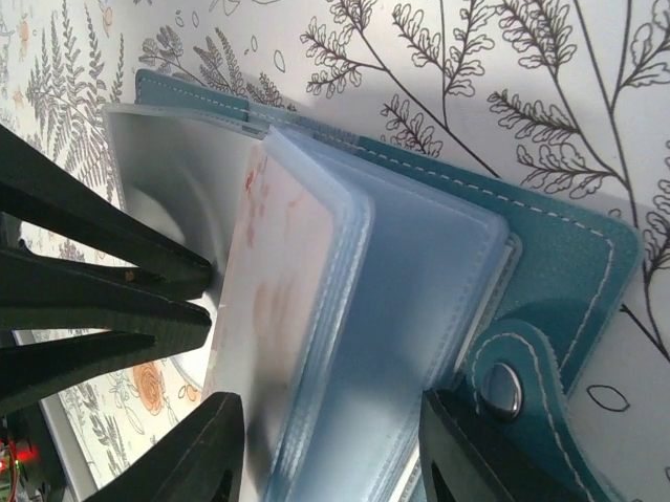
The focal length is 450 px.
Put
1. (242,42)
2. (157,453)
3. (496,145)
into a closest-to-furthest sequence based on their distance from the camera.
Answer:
(157,453)
(496,145)
(242,42)

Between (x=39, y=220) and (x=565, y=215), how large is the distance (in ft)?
0.43

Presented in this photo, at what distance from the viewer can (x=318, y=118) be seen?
0.385 feet

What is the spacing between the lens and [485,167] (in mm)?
89

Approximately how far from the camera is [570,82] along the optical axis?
0.255ft

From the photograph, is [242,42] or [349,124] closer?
[349,124]

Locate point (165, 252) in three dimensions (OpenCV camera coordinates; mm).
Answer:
(-53, 0, 139)

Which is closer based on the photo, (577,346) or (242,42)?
(577,346)

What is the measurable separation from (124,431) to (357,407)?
18.6 cm

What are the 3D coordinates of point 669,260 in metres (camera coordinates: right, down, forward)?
(0.053, 0.001, 0.071)

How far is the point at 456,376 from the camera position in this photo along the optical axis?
3.61 inches

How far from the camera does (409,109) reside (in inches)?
3.91

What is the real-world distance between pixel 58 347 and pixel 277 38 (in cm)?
10.9

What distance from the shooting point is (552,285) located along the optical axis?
0.271 ft

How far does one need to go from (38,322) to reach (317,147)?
0.253 ft

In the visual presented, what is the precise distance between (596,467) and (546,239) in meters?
0.04

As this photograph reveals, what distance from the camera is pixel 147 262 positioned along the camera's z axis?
0.14 m

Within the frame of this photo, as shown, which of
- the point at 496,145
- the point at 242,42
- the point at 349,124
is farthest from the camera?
the point at 242,42

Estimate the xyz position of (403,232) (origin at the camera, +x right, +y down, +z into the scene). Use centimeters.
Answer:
(1.3, -0.4, 8.8)

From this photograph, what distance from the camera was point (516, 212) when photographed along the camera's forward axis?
85 mm

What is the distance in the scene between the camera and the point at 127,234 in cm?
13.2

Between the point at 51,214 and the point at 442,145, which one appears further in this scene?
the point at 51,214

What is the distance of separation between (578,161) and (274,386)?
0.244 feet
